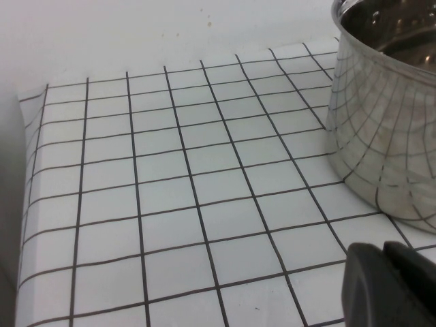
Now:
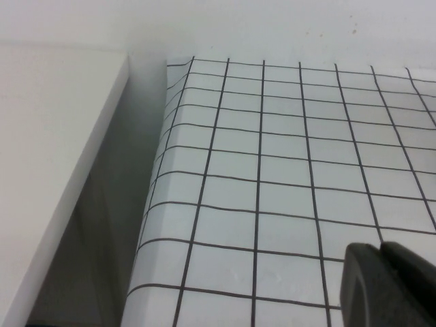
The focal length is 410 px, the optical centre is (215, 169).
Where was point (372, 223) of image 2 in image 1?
[262, 229]
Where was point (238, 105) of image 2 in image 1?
[105, 130]
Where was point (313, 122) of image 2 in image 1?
[188, 131]
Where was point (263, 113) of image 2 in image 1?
[135, 133]
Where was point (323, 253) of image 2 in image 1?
[218, 280]
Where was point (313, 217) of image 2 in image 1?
[203, 241]
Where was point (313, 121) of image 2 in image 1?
[187, 130]
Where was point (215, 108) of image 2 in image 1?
[80, 141]
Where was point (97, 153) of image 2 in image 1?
out of view
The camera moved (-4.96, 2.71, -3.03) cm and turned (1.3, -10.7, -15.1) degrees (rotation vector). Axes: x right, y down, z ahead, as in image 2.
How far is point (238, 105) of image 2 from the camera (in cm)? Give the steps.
Same point in image 1: (105, 130)
Lens distortion: small
Without the rotation = (105, 130) rotated by (-1.3, 10.7, 15.1) degrees = (196, 124)
Disparity in x = 196 − 238 = -42 px
Pixels from centre = 196 − 215 = -19 px
Depth = (focal length × move right − pixels from centre × move ahead) ÷ disparity = (410 × (-4.96) − (-19) × (-3.03)) ÷ (-42) = (-2033.6 − 57.57) ÷ (-42) = -2091.17 ÷ (-42) = 49.8 cm
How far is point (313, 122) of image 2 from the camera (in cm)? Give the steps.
Same point in image 1: (188, 131)
Lens distortion: small
Without the rotation = (188, 131) rotated by (-1.3, 10.7, 15.1) degrees = (274, 144)
Disparity in x = 274 − 313 = -39 px
Pixels from centre = 274 − 215 = 59 px
Depth = (focal length × move right − pixels from centre × move ahead) ÷ disparity = (410 × (-4.96) − 59 × (-3.03)) ÷ (-39) = (-2033.6 − (-178.77)) ÷ (-39) = -1854.83 ÷ (-39) = 47.6 cm
